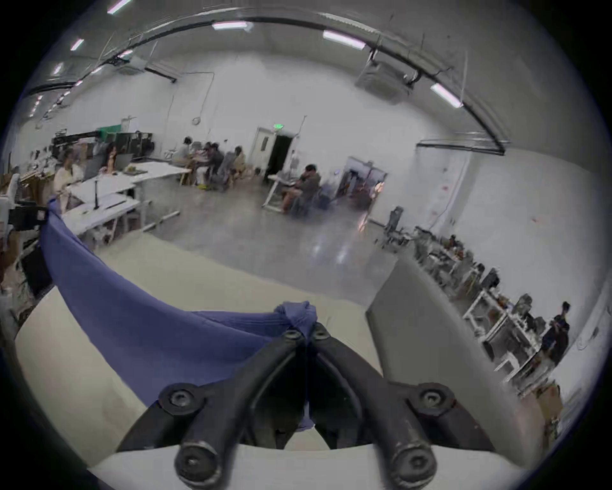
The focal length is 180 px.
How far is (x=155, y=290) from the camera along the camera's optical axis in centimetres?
74.9

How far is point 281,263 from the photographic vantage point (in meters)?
2.429

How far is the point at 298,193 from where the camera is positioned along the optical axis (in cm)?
378.0

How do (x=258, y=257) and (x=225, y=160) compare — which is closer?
(x=258, y=257)

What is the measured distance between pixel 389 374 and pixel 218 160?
4.867 meters

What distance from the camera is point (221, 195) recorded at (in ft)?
13.479

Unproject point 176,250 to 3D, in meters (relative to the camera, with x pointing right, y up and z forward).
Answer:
(-0.942, -0.037, 1.106)

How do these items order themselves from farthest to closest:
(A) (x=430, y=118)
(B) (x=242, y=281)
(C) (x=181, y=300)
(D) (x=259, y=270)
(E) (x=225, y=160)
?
(A) (x=430, y=118), (E) (x=225, y=160), (D) (x=259, y=270), (B) (x=242, y=281), (C) (x=181, y=300)

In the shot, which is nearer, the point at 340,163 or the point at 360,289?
the point at 360,289

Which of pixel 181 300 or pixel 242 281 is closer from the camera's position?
pixel 181 300

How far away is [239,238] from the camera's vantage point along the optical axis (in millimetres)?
2601

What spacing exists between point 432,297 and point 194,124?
8.499 meters

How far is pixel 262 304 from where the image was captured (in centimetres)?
99.6

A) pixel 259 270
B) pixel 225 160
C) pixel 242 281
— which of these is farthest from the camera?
pixel 225 160

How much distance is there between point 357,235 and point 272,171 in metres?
3.936

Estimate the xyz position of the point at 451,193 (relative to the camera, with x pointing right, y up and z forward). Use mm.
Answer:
(5776, 2066, 5500)

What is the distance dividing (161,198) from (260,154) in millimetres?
4221

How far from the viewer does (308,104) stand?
17.139 ft

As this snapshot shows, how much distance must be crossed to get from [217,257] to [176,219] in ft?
3.820

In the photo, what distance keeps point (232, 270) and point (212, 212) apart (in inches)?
93.65

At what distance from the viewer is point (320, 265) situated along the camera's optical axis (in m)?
2.774

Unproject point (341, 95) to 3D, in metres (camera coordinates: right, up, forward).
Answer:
(1.292, 5.410, 5.036)

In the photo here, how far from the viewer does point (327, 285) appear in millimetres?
2361
